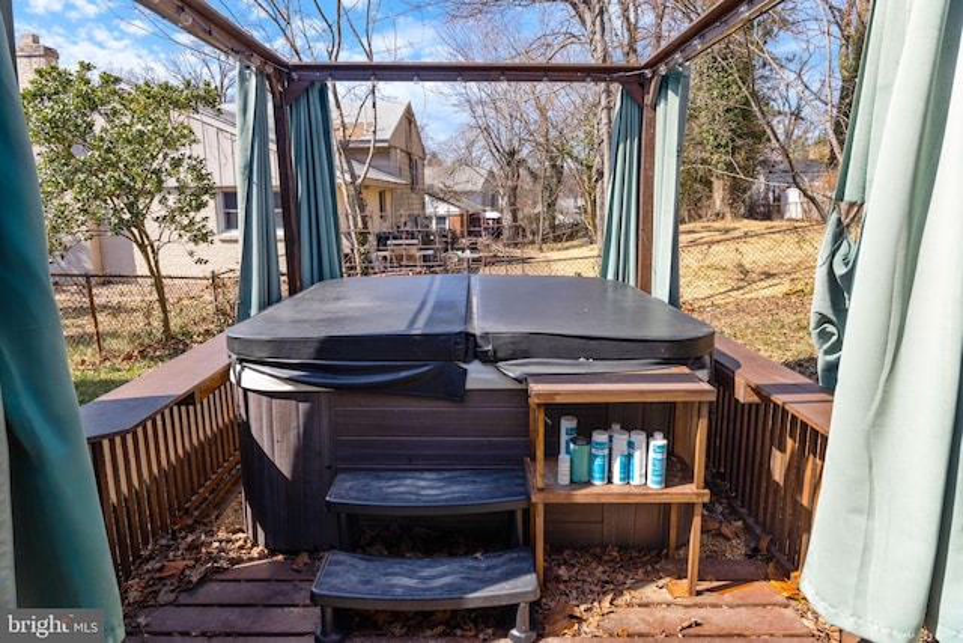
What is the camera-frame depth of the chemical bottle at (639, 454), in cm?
223.8
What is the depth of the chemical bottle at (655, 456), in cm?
221.3
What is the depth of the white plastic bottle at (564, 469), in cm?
225.2
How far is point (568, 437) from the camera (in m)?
2.311
